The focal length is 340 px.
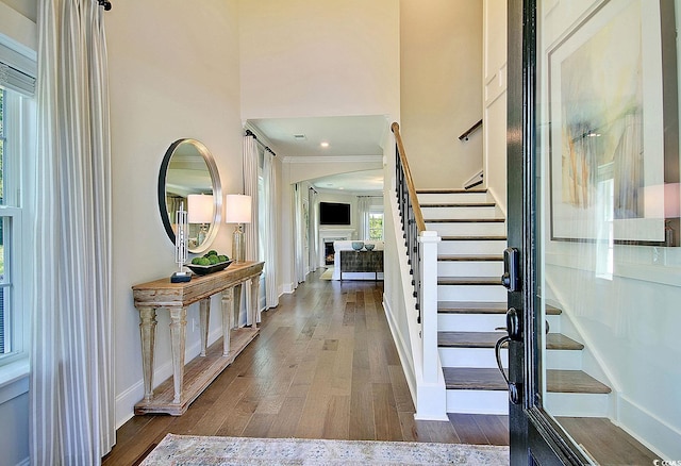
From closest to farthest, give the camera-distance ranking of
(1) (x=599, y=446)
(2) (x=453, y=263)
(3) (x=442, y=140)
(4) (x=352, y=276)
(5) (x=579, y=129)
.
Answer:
(1) (x=599, y=446) → (5) (x=579, y=129) → (2) (x=453, y=263) → (3) (x=442, y=140) → (4) (x=352, y=276)

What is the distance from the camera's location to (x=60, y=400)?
1590 millimetres

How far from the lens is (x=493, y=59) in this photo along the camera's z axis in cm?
372

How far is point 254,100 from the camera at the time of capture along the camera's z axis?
167 inches

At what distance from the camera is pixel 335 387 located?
2.64m

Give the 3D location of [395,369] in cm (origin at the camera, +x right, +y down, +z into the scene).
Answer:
(48, 119, 296)

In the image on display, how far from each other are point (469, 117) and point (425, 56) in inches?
47.5

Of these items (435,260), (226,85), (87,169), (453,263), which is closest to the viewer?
(87,169)

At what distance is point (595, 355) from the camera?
1088 millimetres

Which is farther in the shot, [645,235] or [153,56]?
[153,56]

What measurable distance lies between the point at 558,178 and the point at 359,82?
3640 mm

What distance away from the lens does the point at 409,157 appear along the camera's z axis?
545 cm

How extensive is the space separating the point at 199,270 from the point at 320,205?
30.4ft

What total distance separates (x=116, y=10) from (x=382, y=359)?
3.34 metres

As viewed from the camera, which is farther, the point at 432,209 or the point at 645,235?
the point at 432,209

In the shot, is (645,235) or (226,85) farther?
(226,85)

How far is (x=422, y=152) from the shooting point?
539cm

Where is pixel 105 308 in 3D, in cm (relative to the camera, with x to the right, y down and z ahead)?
(-127, 41, 185)

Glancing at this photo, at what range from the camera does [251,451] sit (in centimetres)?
188

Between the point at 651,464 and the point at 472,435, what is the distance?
1517 mm

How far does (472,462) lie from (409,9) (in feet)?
19.4

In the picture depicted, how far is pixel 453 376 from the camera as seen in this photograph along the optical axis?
7.89 ft

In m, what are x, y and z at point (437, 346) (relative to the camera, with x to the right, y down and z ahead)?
(0.70, 0.81, 2.45)
